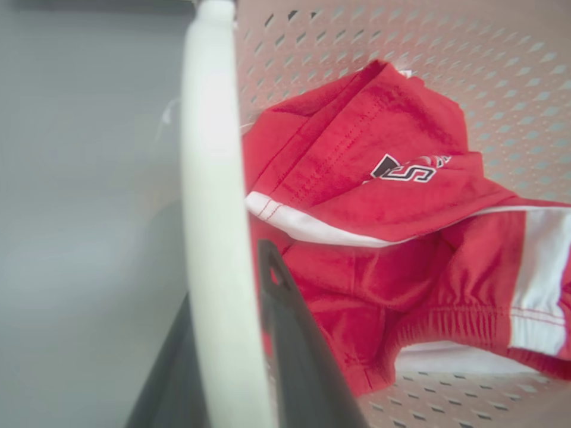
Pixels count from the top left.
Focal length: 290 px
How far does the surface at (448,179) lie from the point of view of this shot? I'd say 187 mm.
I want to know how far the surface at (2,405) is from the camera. 153 mm or so.
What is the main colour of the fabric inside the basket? The fabric is mainly red.
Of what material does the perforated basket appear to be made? Plastic
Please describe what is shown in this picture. The picture shows a crumpled piece of clothing with pale trim lying inside a perforated basket, with the basket's rim and dark gripper fingers in the foreground.
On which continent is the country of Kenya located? Africa
